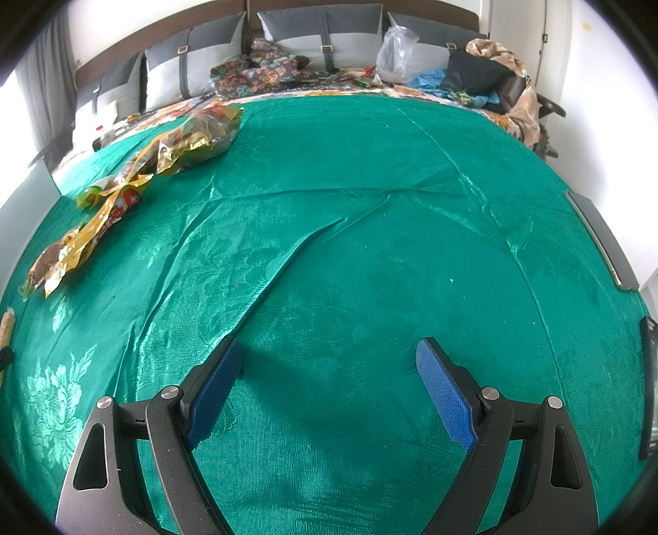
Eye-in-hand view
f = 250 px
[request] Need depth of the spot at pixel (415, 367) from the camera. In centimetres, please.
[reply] 10.9 cm
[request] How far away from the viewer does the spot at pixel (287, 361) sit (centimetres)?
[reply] 11.4 cm
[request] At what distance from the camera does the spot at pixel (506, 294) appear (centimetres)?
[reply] 12.9 cm
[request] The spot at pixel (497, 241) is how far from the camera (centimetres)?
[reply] 15.7 cm
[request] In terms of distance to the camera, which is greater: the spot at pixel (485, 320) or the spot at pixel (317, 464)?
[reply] the spot at pixel (485, 320)
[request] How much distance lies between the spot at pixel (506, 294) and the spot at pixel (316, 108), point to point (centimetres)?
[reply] 37.8 cm
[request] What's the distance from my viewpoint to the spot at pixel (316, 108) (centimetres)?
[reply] 34.9 cm
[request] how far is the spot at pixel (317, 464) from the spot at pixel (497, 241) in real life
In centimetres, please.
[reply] 18.3 cm
